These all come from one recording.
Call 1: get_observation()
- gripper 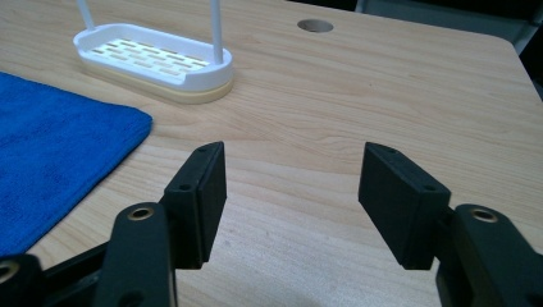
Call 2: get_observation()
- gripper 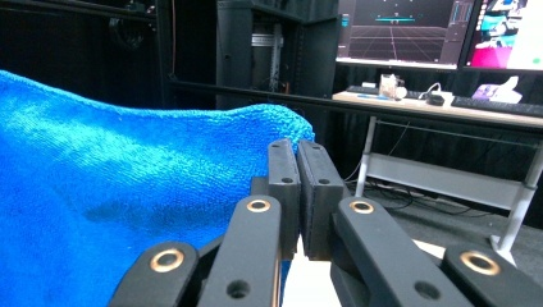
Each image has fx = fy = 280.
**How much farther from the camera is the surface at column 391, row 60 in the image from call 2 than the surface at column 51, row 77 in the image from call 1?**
45.0 inches

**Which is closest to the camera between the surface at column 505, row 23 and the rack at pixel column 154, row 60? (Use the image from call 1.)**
The rack at pixel column 154, row 60

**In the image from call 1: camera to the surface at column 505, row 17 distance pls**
~48.8 inches

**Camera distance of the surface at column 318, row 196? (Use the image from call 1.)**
~6.9 inches

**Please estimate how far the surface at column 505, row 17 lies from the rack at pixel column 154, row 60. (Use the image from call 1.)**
~63.3 inches

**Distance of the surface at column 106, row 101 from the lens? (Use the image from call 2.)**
~51.9 inches

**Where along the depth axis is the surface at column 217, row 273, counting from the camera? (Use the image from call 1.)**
~5.5 inches

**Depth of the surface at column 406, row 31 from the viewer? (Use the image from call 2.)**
~53.2 inches

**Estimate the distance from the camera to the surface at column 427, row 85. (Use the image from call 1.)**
~11.1 inches

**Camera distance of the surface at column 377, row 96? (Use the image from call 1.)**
~10.3 inches

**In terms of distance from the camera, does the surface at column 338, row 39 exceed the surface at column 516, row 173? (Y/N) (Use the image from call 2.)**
N

